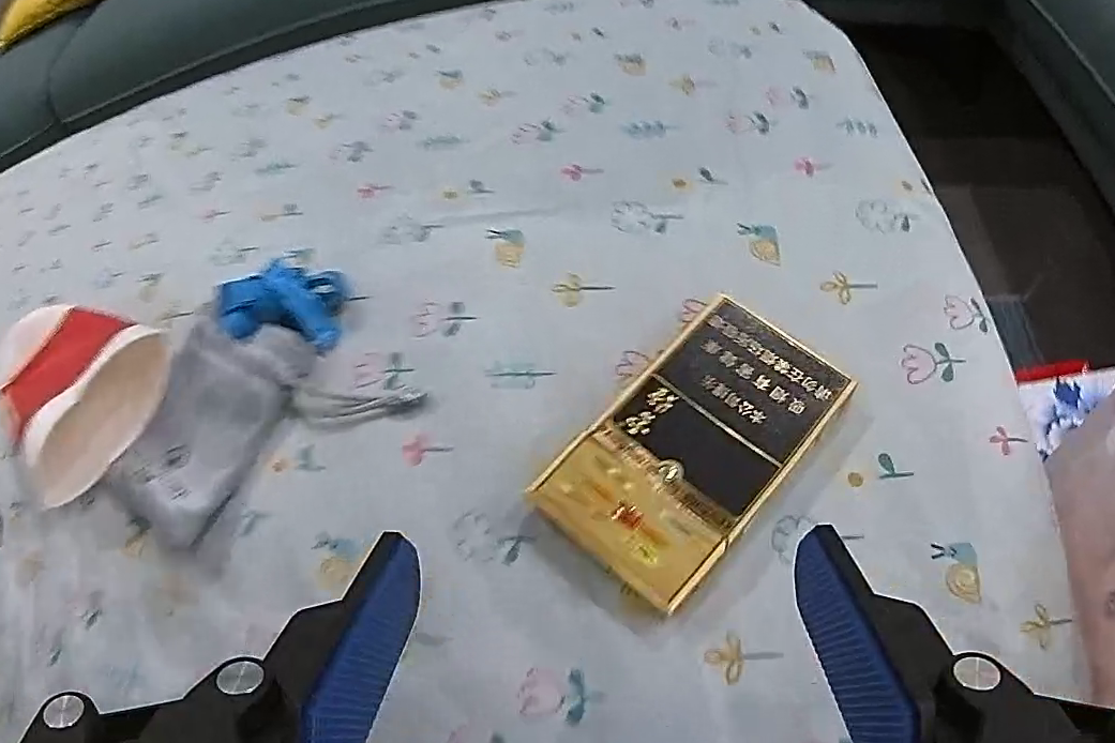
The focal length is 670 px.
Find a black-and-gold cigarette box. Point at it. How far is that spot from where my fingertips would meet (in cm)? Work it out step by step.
Where the fingertips would meet: at (615, 559), depth: about 12.9 cm
Black-and-gold cigarette box: at (656, 489), depth: about 18.6 cm
Forward = object depth - fingertip depth = 18.6 - 12.9 = 5.7 cm
Right of the fingertips: about 1.2 cm
Down from the fingertips: about -0.4 cm
Straight-line distance = sqrt(forward^2 + right^2 + down^2) = sqrt(5.7^2 + 1.2^2 + (-0.4)^2) = 5.8 cm
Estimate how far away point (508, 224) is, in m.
0.260
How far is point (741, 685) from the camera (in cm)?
16.6
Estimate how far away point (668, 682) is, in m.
0.169
